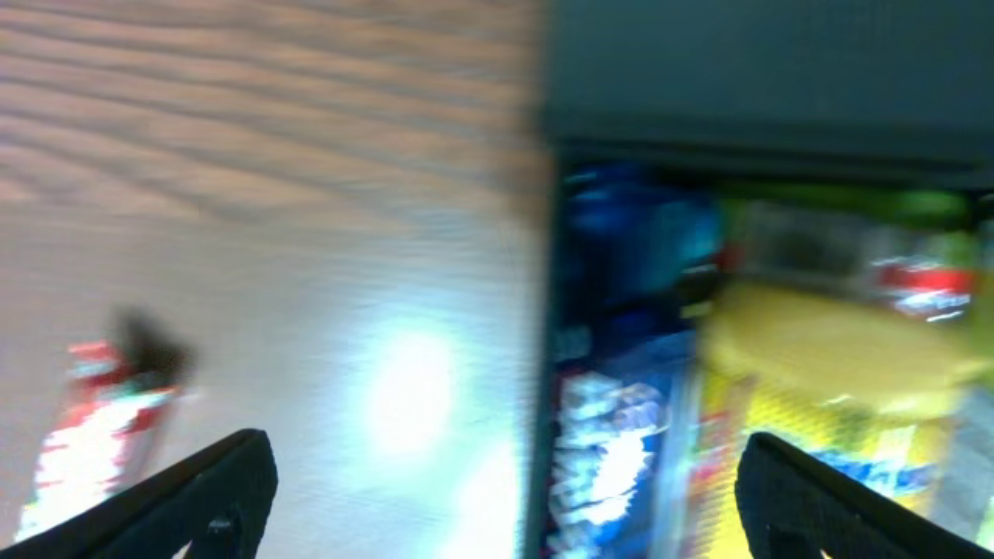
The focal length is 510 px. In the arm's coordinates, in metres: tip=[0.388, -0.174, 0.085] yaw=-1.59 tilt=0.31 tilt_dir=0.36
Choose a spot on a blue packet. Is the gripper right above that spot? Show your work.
Blue packet: at (623, 387)
Going straight down, the gripper lands at: (527, 331)
Gap right in the image ≈ 0.029 m
Gap up in the image ≈ -0.001 m
Image right, in the arm's axes = (cos(yaw), sin(yaw)) = (cos(-1.59), sin(-1.59)) = (-0.019, -1.000)
Image up, in the arm's axes = (-sin(yaw), cos(yaw)) = (1.000, -0.019)
Move = gap right × image right + gap up × image up = 0.029 × (-0.019, -1.000) + (-0.001) × (1.000, -0.019) = (-0.002, -0.029) m
Goal = tip + move = (0.388, -0.174) + (-0.002, -0.029) = (0.386, -0.203) m
Distance to move = √((-0.002)² + (-0.029)²) = 0.029 m
Lined up (within 0.02 m)? 0.029 ≥ 0.02, so no
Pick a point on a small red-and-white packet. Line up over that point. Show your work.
Small red-and-white packet: at (90, 438)
Going straight down, the gripper lands at: (527, 331)
Gap right in the image ≈ -0.174 m
Gap up in the image ≈ -0.049 m
Image right, in the arm's axes = (cos(yaw), sin(yaw)) = (cos(-1.59), sin(-1.59)) = (-0.019, -1.000)
Image up, in the arm's axes = (-sin(yaw), cos(yaw)) = (1.000, -0.019)
Move = gap right × image right + gap up × image up = -0.174 × (-0.019, -1.000) + (-0.049) × (1.000, -0.019) = (-0.046, 0.175) m
Goal = tip + move = (0.388, -0.174) + (-0.046, 0.175) = (0.342, 0.001) m
Distance to move = √((-0.046)² + 0.175²) = 0.181 m
Lined up to begin with (within 0.02 m)? 0.181 ≥ 0.02, so no
